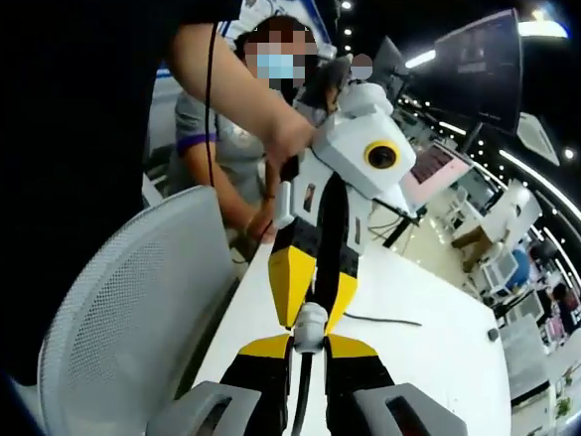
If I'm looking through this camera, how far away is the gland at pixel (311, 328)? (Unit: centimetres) ~10.8 centimetres.
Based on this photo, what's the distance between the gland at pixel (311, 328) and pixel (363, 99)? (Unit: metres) ~0.165 metres.
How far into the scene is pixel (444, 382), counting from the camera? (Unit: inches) ~11.6 inches.
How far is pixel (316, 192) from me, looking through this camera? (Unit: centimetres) ~15.4 centimetres.
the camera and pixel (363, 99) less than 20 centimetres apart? Yes.
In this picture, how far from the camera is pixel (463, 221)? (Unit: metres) ~3.094 metres.
